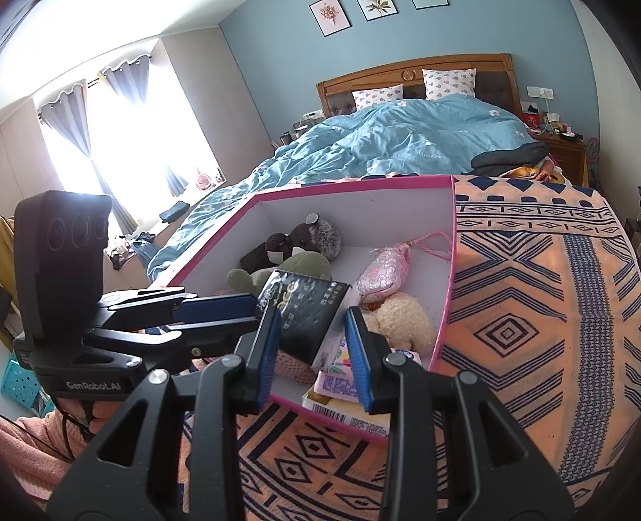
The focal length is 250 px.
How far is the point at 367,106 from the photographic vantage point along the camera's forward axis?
165.5cm

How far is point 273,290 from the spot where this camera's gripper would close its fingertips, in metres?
0.034

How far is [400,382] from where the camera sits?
2.66 inches

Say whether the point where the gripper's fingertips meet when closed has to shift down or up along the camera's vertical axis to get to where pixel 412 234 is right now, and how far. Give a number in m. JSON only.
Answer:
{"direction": "up", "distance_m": 0.058}

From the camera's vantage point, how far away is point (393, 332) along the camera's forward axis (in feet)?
0.636

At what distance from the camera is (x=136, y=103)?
1723 mm

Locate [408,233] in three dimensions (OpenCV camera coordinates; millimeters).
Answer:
(118, -23, 286)

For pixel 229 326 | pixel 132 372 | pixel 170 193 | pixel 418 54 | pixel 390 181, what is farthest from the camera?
pixel 170 193

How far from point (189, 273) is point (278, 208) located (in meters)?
0.162

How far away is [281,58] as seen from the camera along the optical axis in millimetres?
2062

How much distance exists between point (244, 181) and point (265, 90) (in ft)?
6.091

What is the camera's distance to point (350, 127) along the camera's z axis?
1.604m

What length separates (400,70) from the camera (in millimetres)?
1489

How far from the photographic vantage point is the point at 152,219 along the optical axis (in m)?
2.144

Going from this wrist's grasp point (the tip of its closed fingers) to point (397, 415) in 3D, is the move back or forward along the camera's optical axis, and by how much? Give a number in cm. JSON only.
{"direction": "back", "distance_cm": 7.2}

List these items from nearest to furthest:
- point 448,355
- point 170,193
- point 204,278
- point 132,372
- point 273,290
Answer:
point 132,372 → point 273,290 → point 448,355 → point 204,278 → point 170,193

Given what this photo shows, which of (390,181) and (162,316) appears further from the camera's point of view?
(390,181)

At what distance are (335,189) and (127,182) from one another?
97.94 inches

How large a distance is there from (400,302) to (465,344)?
0.258ft

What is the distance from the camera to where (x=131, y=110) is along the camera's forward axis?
170.5 centimetres

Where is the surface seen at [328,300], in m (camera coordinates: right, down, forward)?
(0.009, 0.025, 0.124)

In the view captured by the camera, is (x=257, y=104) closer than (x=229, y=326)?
No

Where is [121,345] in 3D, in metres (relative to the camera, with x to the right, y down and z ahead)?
(-0.105, 0.051, 0.099)

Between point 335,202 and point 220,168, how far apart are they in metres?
2.535

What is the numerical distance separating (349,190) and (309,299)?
7.52 inches

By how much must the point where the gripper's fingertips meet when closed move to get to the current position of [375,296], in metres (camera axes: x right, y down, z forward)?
(0.062, 0.006, 0.102)

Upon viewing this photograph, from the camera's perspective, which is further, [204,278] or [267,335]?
[204,278]
